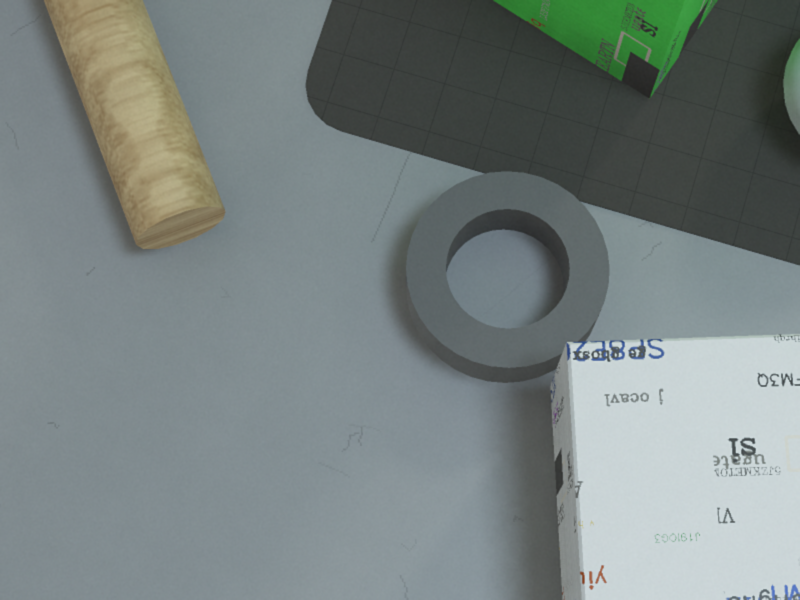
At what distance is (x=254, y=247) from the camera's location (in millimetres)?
498

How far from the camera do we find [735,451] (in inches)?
16.94

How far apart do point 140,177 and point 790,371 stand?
17.2 centimetres

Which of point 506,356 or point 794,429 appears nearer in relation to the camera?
point 794,429

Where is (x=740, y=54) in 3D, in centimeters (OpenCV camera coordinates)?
(9.4, -6.8, 51.1)

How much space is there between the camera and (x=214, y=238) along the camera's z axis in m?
0.499

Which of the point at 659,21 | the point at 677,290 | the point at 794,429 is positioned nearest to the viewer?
the point at 794,429

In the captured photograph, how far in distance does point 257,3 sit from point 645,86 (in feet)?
0.362

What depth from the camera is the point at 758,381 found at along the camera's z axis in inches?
17.10

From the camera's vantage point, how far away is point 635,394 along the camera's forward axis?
17.07 inches

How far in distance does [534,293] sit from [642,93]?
0.210 feet

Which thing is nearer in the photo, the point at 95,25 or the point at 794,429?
the point at 794,429

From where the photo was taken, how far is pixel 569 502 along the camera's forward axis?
1.458 feet

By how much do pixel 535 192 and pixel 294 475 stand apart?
9.7cm

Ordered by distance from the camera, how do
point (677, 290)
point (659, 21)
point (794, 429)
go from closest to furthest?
point (794, 429), point (659, 21), point (677, 290)

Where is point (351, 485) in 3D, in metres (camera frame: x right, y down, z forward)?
(-0.013, 0.048, 0.482)

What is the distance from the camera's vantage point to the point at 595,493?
0.428 metres

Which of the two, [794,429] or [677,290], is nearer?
[794,429]

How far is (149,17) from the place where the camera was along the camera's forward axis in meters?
0.501

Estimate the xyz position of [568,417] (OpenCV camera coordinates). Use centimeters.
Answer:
(4.0, 2.8, 43.9)

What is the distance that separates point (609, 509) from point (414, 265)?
8.8cm

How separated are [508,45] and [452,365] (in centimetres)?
9.3

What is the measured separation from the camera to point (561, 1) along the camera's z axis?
0.487 m
